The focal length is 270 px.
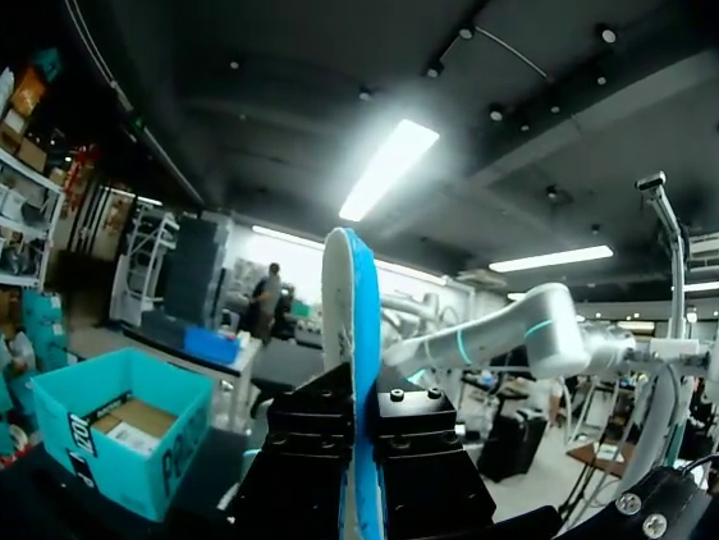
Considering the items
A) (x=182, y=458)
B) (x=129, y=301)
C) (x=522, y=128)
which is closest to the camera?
(x=182, y=458)

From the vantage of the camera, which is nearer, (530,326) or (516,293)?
(530,326)

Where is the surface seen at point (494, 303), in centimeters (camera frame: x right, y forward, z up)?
(261.7, 476.9, -65.8)

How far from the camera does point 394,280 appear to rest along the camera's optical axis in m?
4.758

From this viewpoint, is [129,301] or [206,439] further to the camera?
[129,301]

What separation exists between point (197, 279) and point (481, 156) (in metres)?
2.618

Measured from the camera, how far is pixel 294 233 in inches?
181.43

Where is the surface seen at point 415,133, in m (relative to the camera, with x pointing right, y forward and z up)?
(0.370, 1.615, 0.907)

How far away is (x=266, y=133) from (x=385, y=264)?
2.983 meters

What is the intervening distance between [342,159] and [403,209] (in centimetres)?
112.5

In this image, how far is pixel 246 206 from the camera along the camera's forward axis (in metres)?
4.415

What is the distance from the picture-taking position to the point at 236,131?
2709mm

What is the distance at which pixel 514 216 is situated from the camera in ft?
9.989

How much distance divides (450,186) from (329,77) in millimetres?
1689

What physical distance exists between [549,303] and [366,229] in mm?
4263

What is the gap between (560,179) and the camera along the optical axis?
7.318 ft

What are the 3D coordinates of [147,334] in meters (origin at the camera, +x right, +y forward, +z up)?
(-1.248, 1.201, -0.380)

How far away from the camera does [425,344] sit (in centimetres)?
63.0

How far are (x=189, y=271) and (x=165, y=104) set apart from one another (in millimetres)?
2190

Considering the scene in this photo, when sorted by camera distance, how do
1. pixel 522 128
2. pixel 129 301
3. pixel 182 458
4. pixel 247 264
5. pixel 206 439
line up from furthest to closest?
pixel 247 264, pixel 129 301, pixel 522 128, pixel 206 439, pixel 182 458

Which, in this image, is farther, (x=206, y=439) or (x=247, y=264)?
(x=247, y=264)

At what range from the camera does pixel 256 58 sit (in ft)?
5.455

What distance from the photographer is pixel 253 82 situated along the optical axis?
6.395 feet
